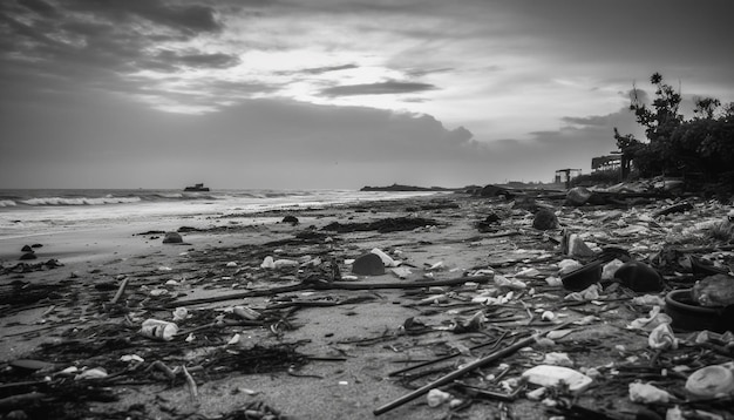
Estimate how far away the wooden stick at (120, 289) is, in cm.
450.0
